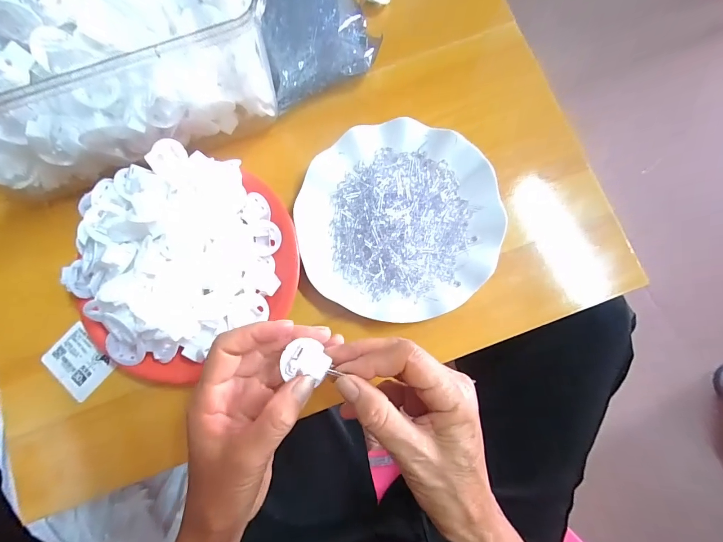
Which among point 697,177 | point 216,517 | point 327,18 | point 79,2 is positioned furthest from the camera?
point 697,177

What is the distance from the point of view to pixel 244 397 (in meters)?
0.236

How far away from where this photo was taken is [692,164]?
103.0 centimetres

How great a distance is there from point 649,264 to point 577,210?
1.075m

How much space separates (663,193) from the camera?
1.127 m

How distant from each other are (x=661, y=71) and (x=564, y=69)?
0.379 metres

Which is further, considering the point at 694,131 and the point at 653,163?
the point at 653,163

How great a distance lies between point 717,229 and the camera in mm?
946

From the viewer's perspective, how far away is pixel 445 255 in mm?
315

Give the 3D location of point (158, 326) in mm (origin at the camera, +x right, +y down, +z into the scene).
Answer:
(-155, 43, 266)

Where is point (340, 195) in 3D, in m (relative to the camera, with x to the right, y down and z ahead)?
(-0.020, -0.071, 0.325)

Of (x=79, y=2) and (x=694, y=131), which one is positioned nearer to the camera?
(x=79, y=2)

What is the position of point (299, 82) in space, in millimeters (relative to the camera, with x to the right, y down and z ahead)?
(-61, -185, 340)

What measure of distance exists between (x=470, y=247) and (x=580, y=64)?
1.591m

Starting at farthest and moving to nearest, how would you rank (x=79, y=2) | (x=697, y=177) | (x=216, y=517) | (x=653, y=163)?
(x=653, y=163)
(x=697, y=177)
(x=79, y=2)
(x=216, y=517)

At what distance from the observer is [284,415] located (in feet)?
0.669

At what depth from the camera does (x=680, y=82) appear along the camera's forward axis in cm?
114.2

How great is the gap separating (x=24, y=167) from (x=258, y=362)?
0.894ft

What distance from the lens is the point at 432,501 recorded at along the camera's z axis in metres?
0.195

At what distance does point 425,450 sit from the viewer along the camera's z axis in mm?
196

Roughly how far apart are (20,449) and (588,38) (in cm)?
191.0

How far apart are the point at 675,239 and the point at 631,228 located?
0.673 ft

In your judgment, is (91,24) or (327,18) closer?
(91,24)
